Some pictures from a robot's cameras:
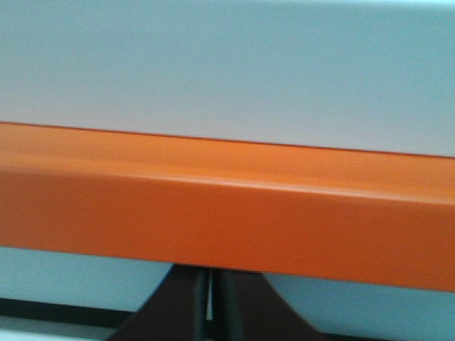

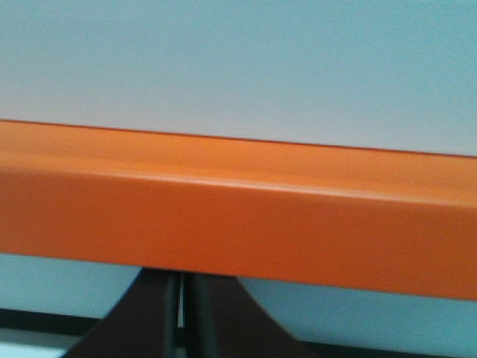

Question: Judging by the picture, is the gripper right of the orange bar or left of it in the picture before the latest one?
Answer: Left.

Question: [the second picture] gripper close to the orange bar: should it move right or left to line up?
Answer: Right.

